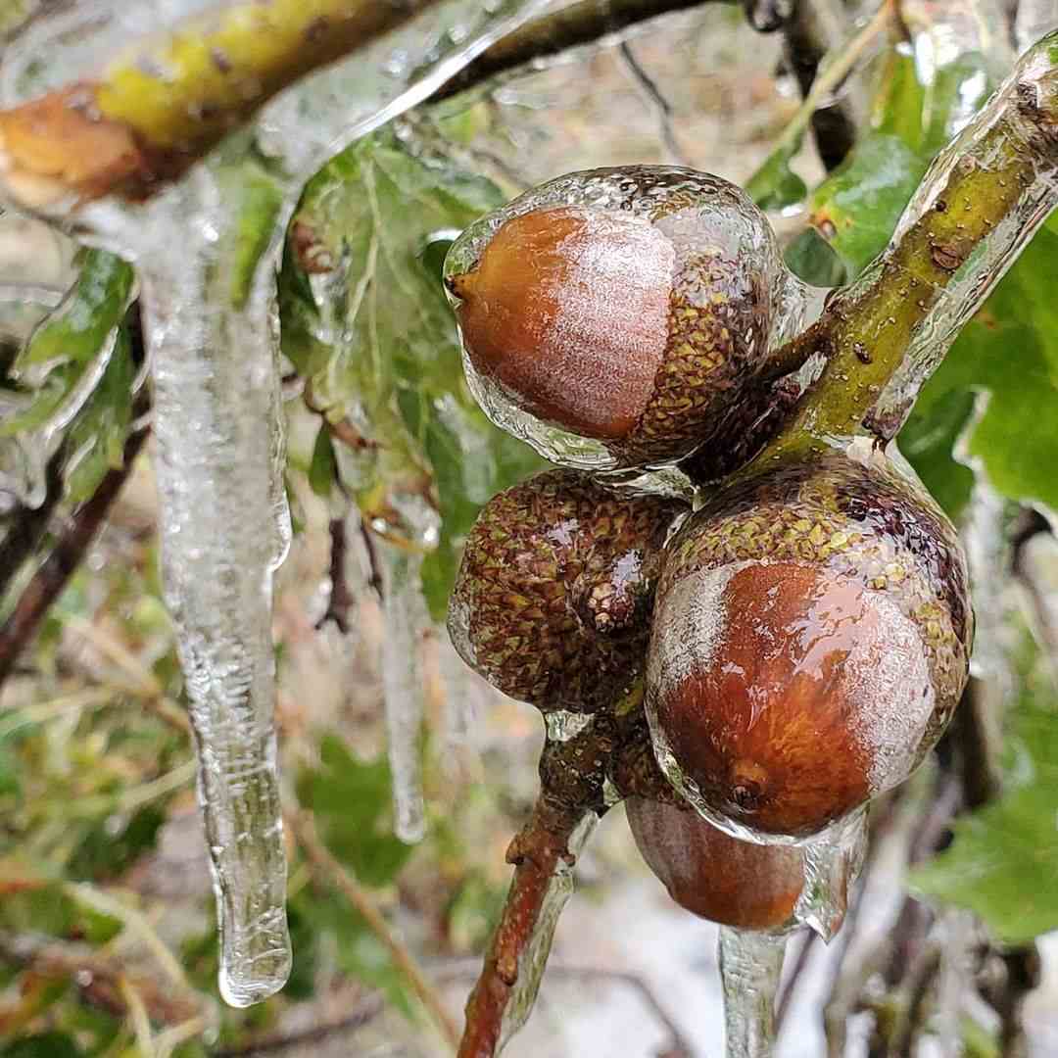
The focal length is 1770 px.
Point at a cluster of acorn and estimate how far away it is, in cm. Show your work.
Location: (715, 574)
Opposite edges: (562, 177), (790, 924)
Apparent size = sqrt((790 - 562)**2 + (924 - 177)**2) = 781 px
True size ~ 3.8 cm
Distance = focal length * true size / apparent size = 1770 * 3.8 / 781 = 8.6 cm
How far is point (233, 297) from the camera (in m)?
0.08
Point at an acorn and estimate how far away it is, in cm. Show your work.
Location: (807, 644)
Opposite edges: (728, 831), (884, 456)
Apparent size = sqrt((884 - 728)**2 + (831 - 456)**2) = 406 px
True size ~ 1.8 cm
Distance = focal length * true size / apparent size = 1770 * 1.8 / 406 = 7.8 cm
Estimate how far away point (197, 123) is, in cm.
7.0
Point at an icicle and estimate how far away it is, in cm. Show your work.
Location: (404, 683)
Opposite edges: (399, 547), (409, 841)
Apparent size = sqrt((409 - 399)**2 + (841 - 547)**2) = 294 px
True size ~ 2.2 cm
Distance = focal length * true size / apparent size = 1770 * 2.2 / 294 = 13.2 cm
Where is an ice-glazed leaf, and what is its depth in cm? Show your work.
Location: (394, 344)
Opposite edges: (356, 145), (440, 615)
Apparent size = sqrt((440 - 356)**2 + (615 - 145)**2) = 477 px
True size ~ 3.2 cm
Distance = focal length * true size / apparent size = 1770 * 3.2 / 477 = 11.9 cm
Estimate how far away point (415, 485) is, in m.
0.12
